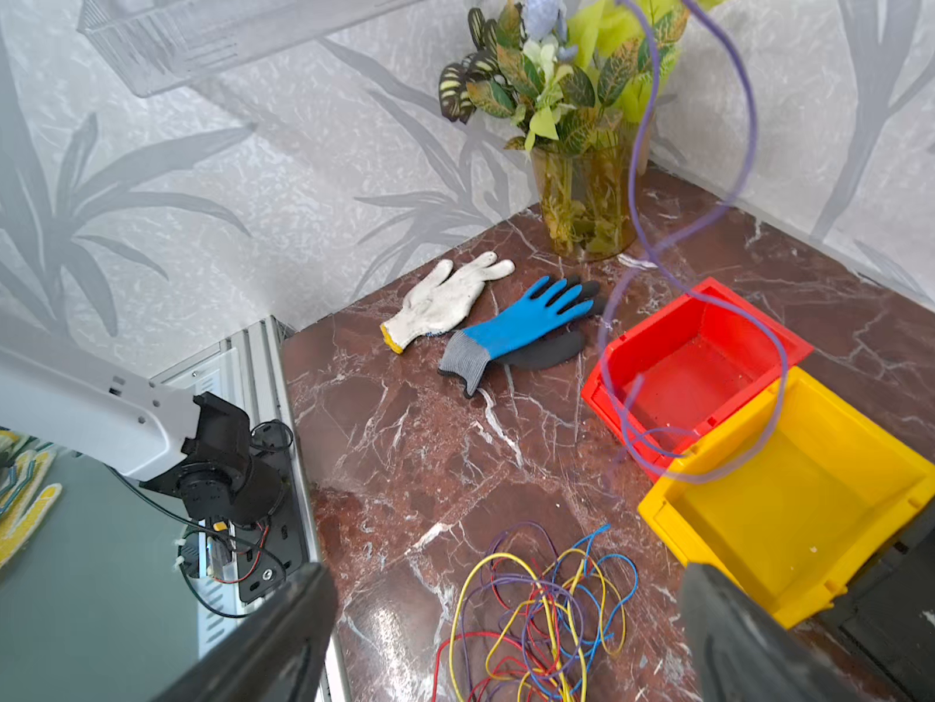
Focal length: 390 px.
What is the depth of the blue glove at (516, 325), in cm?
53.0
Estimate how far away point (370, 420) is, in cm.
51.1
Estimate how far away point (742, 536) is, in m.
0.354
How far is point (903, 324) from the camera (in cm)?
44.1
